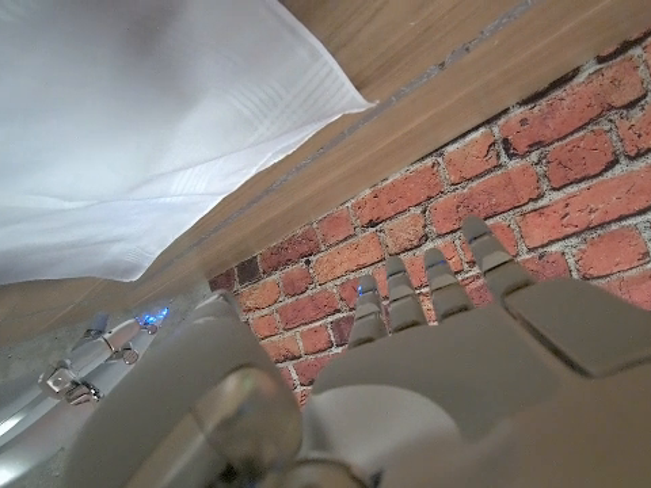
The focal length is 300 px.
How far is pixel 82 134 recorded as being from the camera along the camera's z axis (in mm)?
191

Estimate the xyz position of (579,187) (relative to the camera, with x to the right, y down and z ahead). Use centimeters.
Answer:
(38.3, -7.8, 41.2)

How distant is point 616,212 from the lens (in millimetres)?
389

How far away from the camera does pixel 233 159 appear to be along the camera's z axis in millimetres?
279

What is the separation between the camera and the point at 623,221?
0.39 metres

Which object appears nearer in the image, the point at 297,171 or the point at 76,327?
the point at 297,171

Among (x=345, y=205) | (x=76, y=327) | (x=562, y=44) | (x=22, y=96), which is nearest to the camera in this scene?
(x=22, y=96)

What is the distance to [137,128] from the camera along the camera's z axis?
7.93 inches

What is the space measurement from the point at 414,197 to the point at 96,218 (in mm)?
454

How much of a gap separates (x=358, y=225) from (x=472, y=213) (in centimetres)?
22.4

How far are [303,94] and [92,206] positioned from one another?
0.640 feet

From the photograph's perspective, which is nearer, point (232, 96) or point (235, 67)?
point (235, 67)

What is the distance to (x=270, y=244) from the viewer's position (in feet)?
2.48

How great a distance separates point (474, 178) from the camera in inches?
19.36

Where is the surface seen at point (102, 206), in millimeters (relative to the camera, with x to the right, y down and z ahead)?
(-186, -29, 280)

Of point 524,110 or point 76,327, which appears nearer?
point 524,110

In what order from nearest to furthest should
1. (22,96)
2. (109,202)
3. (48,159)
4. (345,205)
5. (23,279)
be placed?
(22,96) < (48,159) < (109,202) < (23,279) < (345,205)

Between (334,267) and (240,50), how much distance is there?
20.62 inches

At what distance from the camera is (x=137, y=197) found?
286 millimetres

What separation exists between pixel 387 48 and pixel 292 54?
0.242ft

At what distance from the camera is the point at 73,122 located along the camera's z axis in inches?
7.11

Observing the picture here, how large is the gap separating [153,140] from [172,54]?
0.242 feet

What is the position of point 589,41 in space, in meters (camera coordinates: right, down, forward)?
(0.313, -0.222, 0.327)
